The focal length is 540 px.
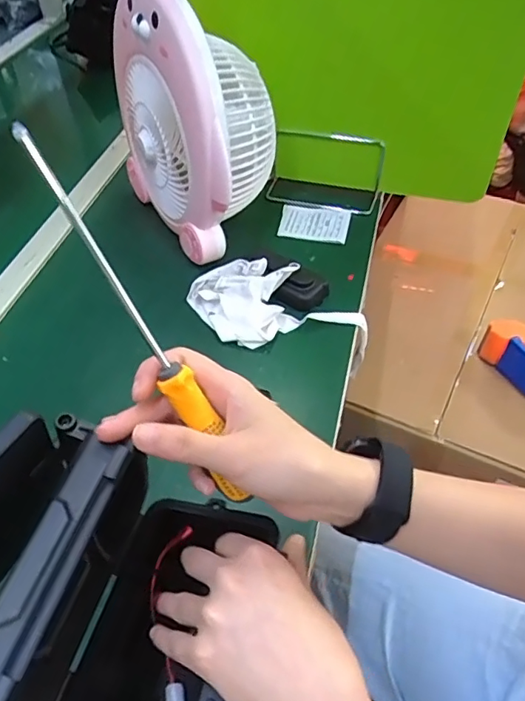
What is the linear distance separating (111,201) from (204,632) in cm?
61.9

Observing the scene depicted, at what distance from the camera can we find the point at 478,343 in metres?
0.818

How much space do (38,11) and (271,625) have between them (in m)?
1.488

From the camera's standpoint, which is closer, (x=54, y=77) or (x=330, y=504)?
(x=330, y=504)

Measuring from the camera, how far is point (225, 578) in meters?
0.302

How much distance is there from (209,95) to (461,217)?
0.629 metres

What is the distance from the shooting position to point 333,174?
2.534 ft

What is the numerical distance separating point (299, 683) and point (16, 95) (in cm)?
163.8

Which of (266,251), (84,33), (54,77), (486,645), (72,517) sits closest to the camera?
(72,517)

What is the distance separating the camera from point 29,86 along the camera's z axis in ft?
4.686

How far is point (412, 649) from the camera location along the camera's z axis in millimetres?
538

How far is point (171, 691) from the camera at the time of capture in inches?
13.61

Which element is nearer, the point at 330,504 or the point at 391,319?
the point at 330,504

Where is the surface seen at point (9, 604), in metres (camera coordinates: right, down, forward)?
(-0.120, 0.120, 0.245)

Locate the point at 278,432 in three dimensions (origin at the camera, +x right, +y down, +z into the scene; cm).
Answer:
(0.9, 4.8, 31.0)

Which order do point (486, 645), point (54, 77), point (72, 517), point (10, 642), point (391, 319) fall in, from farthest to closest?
point (54, 77) → point (391, 319) → point (486, 645) → point (72, 517) → point (10, 642)

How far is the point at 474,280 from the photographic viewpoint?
0.900 meters

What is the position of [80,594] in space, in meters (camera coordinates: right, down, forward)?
(-0.116, 0.155, 0.332)

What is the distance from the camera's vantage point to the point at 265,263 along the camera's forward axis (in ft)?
1.963

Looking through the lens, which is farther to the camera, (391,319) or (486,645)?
(391,319)

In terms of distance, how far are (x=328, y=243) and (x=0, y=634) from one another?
55.4 cm

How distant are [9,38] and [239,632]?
57.11 inches

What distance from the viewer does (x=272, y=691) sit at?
268 mm
